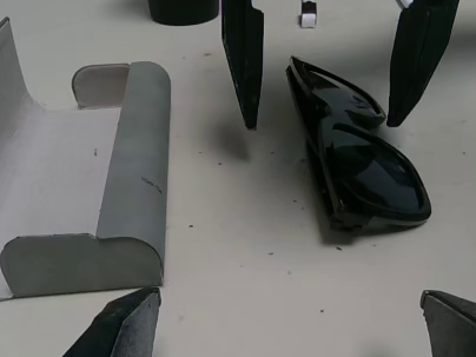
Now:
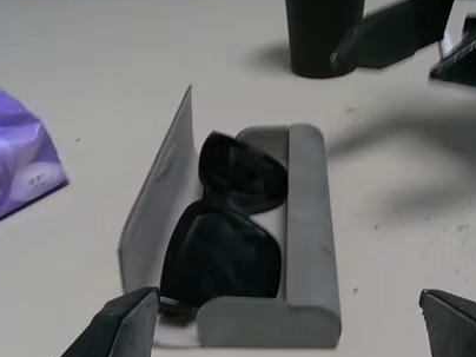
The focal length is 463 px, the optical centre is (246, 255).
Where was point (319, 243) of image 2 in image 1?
[142, 175]
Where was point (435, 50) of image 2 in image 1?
out of view
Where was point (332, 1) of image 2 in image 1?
out of view
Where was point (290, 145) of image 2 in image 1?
[128, 82]
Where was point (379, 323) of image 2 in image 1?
[211, 257]
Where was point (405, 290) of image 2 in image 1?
[242, 222]
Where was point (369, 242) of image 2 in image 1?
[210, 178]
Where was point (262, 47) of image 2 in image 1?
out of view
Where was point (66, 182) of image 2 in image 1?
out of view
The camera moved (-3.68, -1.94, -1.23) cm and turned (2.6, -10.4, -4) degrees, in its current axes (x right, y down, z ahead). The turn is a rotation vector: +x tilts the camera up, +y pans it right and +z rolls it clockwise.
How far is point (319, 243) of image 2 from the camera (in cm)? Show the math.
Match in image 1: (142, 175)
Lens distortion: small
Without the rotation = (142, 175) rotated by (-2.6, 10.4, 4) degrees = (233, 194)
Disparity in x = 233 - 319 = -86 px
Pixels from centre = 233 - 246 = -13 px
Depth = (focal length * move right - pixels from centre * move ahead) / disparity = (463 * (-3.68) - (-13) * (-1.23)) / (-86) = (-1703.84 - 15.99) / (-86) = -1719.83 / (-86) = 20.0 cm
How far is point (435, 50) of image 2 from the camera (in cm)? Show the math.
Match in image 1: out of view, so can't triangulate
Depth ≈ 42.6 cm
